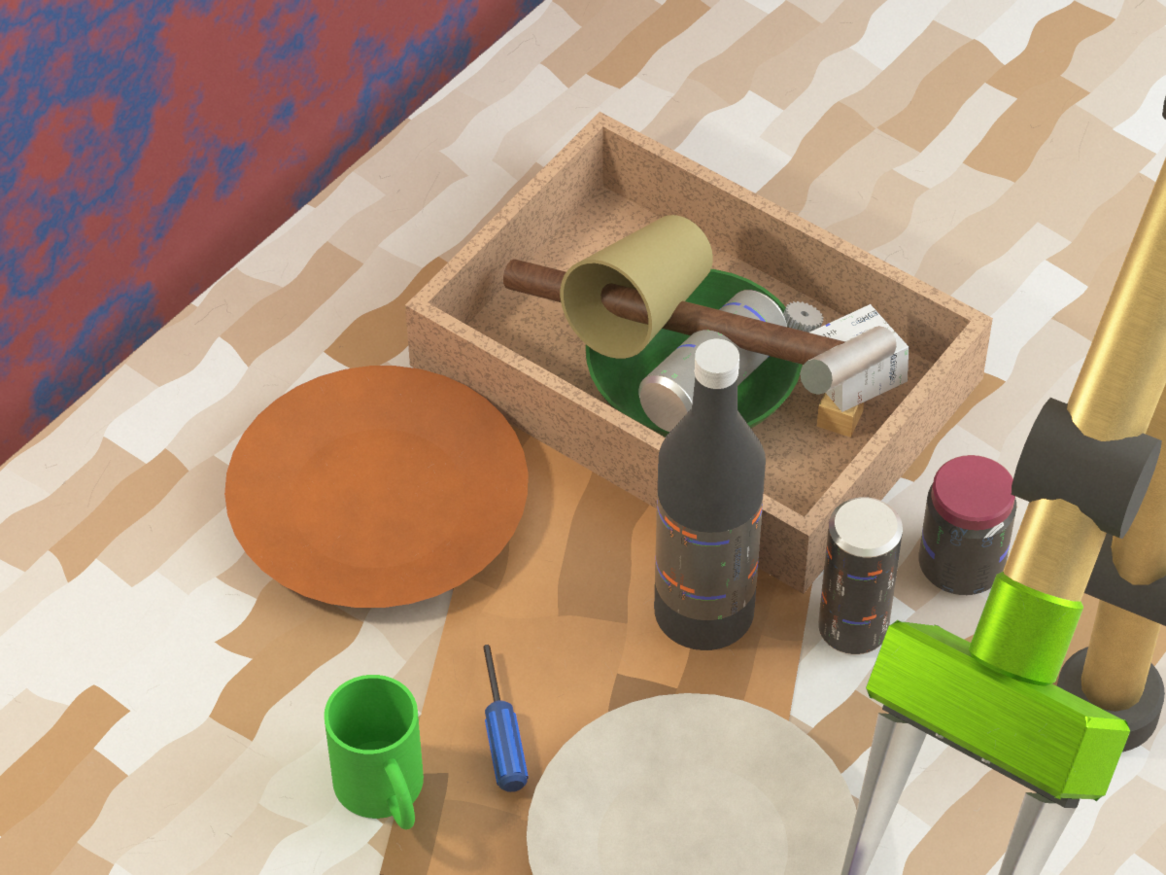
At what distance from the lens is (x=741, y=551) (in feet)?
7.059

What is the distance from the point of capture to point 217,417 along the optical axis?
7.801 ft

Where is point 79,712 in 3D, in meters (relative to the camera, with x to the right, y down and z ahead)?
(-0.372, 0.203, 2.208)

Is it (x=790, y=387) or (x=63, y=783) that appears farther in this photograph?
(x=790, y=387)

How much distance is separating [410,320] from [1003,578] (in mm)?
822

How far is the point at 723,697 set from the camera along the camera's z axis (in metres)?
2.188

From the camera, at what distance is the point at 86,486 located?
2.336 metres

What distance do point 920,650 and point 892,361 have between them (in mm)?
675

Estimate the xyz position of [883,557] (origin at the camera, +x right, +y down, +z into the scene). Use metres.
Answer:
(0.215, 0.086, 2.139)

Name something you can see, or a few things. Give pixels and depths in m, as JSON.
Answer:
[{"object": "bottle", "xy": [708, 511], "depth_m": 2.101}, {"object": "screwdriver", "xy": [503, 737], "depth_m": 2.167}]

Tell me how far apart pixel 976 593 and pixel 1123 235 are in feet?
1.306

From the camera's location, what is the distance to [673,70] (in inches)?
102.87

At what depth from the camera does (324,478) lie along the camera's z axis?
233.3cm

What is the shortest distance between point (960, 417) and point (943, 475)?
169mm

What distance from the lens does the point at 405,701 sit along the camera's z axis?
212.4cm

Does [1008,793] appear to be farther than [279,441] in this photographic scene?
No

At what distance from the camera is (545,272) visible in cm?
238.0

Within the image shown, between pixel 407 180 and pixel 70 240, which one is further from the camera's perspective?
pixel 407 180
